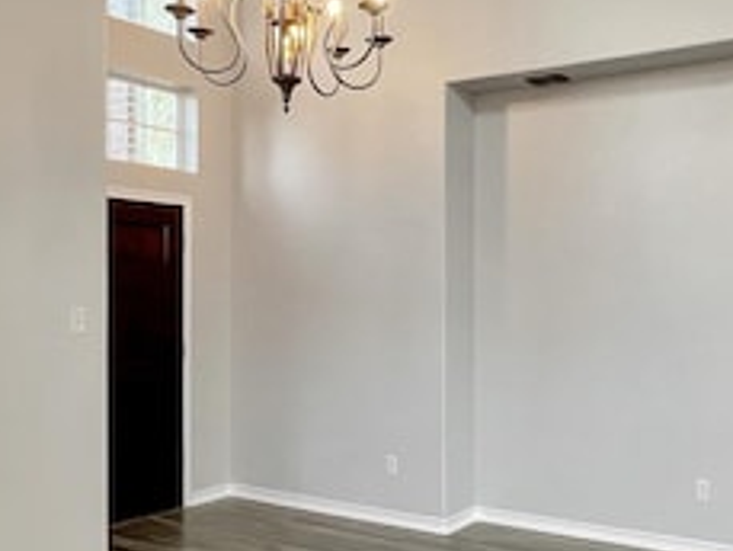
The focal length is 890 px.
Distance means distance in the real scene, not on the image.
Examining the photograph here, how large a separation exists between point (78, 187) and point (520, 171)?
2.65 m

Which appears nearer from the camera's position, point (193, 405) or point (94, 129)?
point (94, 129)

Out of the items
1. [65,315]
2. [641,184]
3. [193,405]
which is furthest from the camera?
[193,405]

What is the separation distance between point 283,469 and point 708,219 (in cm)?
332

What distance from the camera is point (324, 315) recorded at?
6.03 meters

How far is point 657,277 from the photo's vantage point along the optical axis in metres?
5.01

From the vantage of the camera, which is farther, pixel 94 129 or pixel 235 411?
pixel 235 411

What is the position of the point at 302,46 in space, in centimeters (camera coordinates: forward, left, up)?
(368, 25, 93)

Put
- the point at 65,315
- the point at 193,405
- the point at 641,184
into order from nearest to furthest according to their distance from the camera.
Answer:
the point at 65,315 < the point at 641,184 < the point at 193,405

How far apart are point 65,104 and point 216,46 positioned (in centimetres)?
235

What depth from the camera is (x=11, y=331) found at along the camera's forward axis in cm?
402

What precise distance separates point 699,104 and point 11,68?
3.51 m

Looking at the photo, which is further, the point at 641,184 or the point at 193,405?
the point at 193,405

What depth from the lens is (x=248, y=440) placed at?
254 inches

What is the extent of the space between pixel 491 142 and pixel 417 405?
1.74m

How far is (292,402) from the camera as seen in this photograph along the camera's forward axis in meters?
6.20

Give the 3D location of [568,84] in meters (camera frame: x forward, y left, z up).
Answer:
(5.34, -1.24, 1.15)

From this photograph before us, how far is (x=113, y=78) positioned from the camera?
5.95 m

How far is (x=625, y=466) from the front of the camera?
5.12m

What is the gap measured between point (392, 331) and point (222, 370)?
146 centimetres

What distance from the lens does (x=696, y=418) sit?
4.87 m

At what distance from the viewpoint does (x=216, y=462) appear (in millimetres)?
6433

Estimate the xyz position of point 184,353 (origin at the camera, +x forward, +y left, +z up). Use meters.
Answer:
(6.26, 1.24, -0.55)
